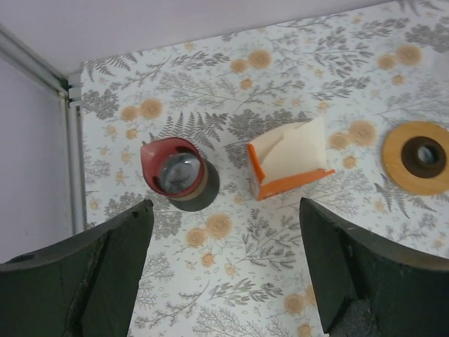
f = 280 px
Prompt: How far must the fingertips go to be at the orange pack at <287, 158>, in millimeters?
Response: 208 mm

